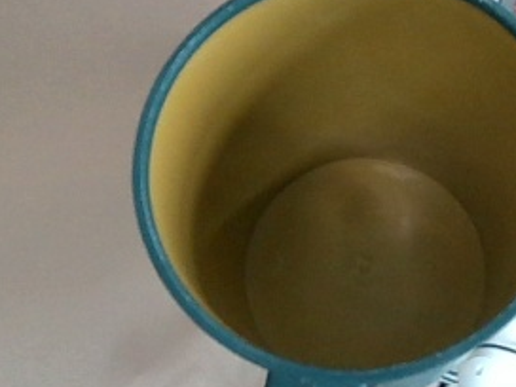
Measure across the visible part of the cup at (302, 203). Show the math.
True span ~ 7.0 cm
Edge pixels: (154, 83), (477, 345)
Span in the image = sqrt((477 - 154)**2 + (345 - 83)**2) = 416 px
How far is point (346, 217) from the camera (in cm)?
18.6
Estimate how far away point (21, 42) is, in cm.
49.4
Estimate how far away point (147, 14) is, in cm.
62.0
